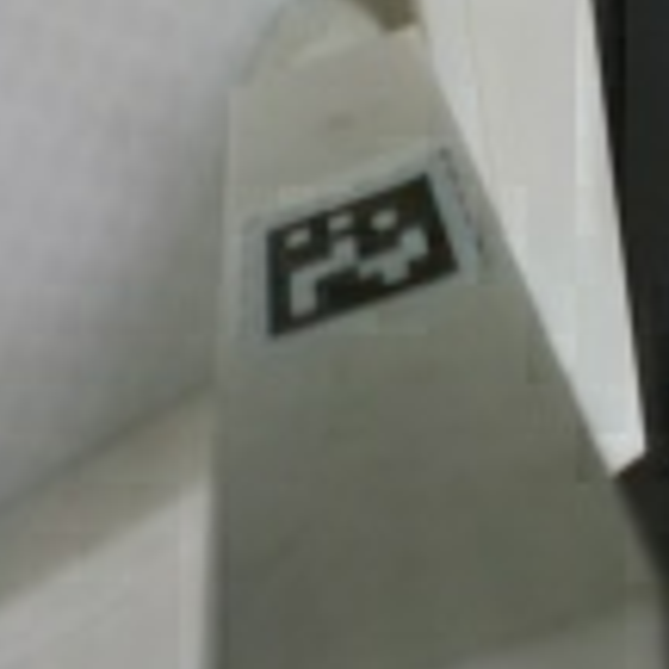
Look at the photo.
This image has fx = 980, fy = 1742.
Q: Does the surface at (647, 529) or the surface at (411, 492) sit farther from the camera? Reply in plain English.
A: That's the surface at (647, 529).
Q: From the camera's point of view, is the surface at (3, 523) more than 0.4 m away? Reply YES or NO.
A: NO.
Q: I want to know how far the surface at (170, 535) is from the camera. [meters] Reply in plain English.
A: 0.177 m from the camera.
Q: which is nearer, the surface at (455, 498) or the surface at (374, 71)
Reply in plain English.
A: Closer: the surface at (455, 498)
